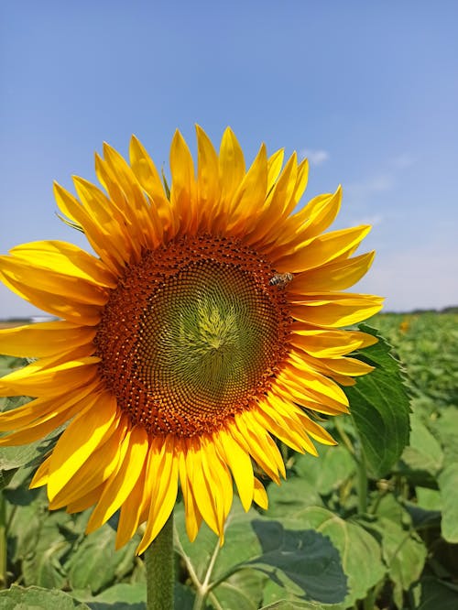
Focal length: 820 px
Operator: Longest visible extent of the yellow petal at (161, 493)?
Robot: 61 mm.
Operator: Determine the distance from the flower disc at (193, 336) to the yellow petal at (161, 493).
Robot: 83 mm.
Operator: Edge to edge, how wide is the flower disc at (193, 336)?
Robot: 99 mm.
